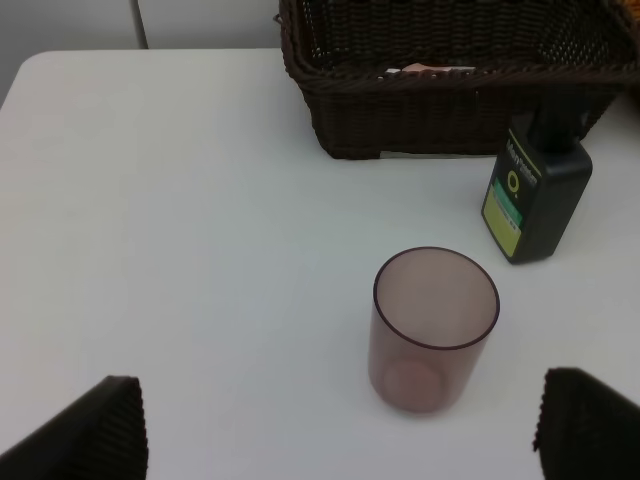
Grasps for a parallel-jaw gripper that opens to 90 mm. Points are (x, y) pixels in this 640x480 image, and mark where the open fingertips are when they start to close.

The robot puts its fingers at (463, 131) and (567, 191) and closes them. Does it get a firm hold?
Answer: No

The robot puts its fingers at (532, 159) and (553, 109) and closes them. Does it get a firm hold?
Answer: Yes

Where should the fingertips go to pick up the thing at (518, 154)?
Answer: [[502, 107], [601, 166]]

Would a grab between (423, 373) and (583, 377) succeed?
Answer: No

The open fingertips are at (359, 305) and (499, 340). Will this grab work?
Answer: Yes

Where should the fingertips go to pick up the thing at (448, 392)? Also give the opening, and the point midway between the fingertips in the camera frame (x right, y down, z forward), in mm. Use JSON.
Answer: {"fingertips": [[354, 299], [507, 345]], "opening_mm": 90, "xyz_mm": [60, 45, 350]}

